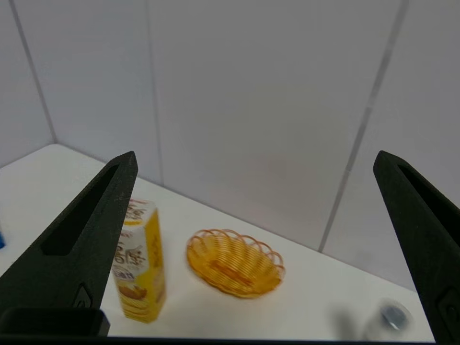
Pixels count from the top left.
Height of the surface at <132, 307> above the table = 0.040 m.
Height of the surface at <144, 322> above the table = 0.000 m.
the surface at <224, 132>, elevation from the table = 0.204 m.
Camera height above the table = 0.502 m.
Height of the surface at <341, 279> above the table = 0.000 m.
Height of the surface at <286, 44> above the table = 0.382 m.
